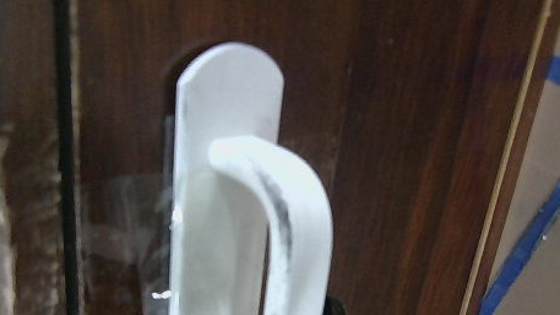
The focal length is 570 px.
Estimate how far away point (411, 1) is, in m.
0.169
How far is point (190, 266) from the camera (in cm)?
14.1
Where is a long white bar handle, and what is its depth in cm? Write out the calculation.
Pixel: (237, 182)
Edge pixels: (171, 280), (325, 286)
Size in pixels = √((325 − 171)² + (286 − 280)²) = 154 px
Actual size ≈ 3.9 cm
Depth = focal length × actual size / size in pixels = 570 × 3.9 / 154 = 14.4 cm
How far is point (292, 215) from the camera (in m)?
0.121
